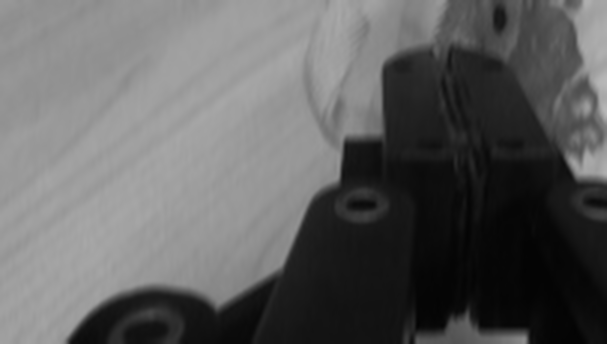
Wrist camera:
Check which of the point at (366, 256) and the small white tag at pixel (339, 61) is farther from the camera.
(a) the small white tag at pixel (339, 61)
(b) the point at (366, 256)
a
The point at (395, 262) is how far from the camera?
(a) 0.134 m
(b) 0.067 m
b
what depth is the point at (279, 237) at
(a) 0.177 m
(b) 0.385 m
a
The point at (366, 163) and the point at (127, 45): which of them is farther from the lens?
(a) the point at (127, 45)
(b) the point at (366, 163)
a
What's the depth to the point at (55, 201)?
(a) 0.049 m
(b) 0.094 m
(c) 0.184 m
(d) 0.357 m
c
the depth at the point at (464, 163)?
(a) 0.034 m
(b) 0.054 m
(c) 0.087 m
c
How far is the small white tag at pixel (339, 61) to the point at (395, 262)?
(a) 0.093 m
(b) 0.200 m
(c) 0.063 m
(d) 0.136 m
d
